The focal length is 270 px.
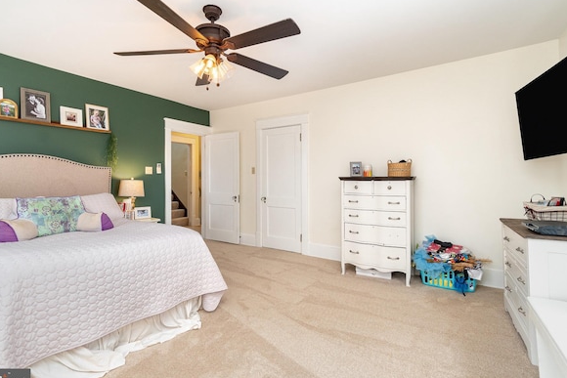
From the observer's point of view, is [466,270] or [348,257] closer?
[466,270]

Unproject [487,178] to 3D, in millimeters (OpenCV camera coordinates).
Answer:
(2232, -122, 3040)

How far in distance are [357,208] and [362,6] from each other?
2.10 metres

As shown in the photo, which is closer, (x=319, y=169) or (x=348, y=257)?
(x=348, y=257)

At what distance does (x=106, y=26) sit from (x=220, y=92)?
1879 millimetres

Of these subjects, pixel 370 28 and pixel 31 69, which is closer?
pixel 370 28

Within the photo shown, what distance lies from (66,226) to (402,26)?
348cm

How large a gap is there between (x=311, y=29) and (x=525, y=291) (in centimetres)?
254

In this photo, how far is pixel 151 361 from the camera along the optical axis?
1.77 metres

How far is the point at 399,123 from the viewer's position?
3.48 m

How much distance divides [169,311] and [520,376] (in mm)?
2378

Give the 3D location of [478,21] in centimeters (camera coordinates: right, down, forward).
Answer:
(164, -142, 230)

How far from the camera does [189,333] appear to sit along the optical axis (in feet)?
6.90

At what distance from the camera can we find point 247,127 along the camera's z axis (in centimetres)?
479

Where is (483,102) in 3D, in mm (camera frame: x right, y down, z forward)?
(2191, -959, 3018)

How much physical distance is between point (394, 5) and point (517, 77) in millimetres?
1801

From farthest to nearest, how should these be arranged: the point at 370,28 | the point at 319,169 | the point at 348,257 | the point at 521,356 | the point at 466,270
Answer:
the point at 319,169, the point at 348,257, the point at 466,270, the point at 370,28, the point at 521,356

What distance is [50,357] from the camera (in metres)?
1.55

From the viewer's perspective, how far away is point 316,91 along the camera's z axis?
4.09 m

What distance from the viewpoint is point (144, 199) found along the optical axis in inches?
160

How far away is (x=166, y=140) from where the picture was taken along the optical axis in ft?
14.3

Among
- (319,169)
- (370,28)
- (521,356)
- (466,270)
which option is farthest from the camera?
(319,169)

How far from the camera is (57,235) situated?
7.25ft
